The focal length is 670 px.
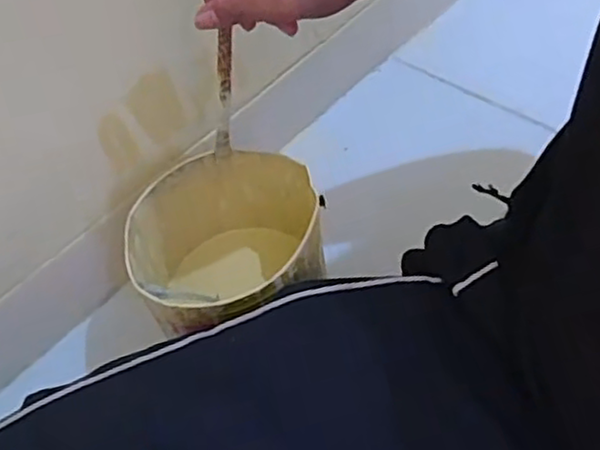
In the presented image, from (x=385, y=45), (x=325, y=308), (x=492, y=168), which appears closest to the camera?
(x=325, y=308)

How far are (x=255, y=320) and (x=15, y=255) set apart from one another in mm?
251

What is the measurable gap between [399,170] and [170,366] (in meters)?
0.388

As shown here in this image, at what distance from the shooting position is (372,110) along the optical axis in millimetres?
771

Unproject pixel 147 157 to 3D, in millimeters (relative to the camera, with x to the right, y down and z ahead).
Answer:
(-136, -61, 595)

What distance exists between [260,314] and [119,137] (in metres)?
0.230

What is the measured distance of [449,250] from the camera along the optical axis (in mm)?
461

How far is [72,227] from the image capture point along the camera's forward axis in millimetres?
582

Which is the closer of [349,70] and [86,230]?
[86,230]

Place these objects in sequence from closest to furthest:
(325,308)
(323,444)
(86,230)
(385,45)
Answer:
1. (323,444)
2. (325,308)
3. (86,230)
4. (385,45)

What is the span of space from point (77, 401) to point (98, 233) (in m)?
0.238

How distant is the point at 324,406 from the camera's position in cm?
39.9

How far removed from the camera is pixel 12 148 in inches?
20.43

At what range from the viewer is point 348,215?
69.5cm

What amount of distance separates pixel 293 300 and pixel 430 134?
379 millimetres

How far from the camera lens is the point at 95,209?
588mm

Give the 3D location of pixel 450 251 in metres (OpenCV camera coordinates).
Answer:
(0.101, 0.017, 0.460)

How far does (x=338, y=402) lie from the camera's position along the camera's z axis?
0.400m

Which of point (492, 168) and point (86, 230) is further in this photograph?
point (492, 168)

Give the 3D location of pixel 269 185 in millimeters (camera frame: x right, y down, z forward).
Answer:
(-27, -35, 584)

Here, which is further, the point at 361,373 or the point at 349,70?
the point at 349,70

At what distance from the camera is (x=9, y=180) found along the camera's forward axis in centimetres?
53.2
